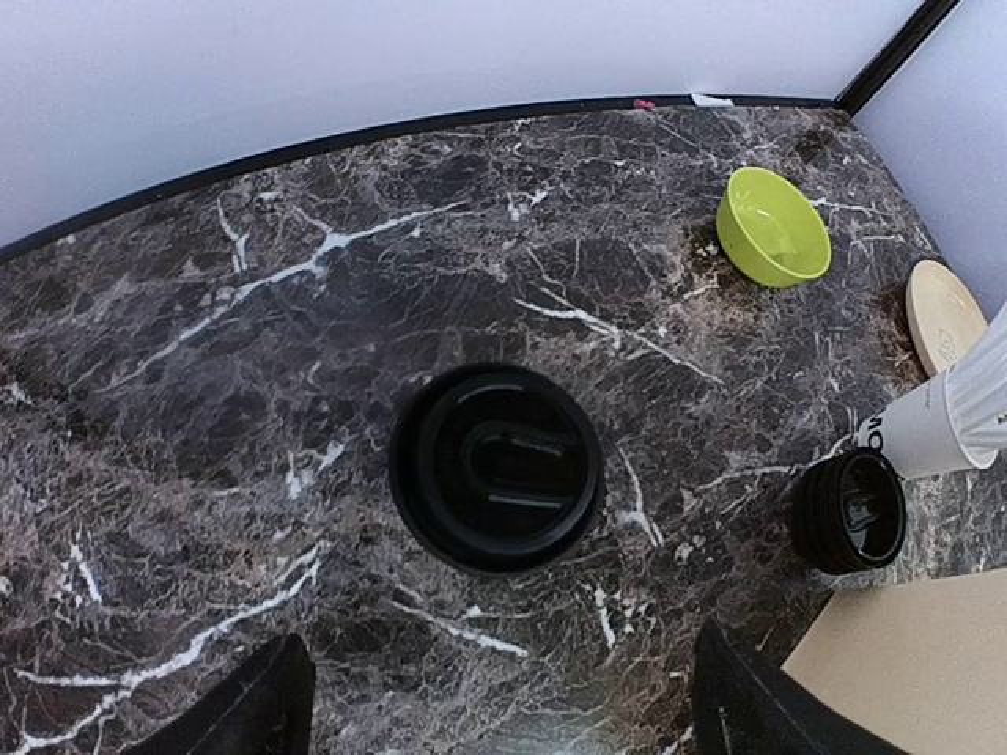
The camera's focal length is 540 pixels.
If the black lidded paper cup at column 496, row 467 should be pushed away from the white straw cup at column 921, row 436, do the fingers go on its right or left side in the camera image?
Right
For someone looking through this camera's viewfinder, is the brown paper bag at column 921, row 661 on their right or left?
Right
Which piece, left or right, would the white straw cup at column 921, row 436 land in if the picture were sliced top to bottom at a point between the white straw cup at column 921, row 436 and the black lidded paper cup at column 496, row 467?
Right
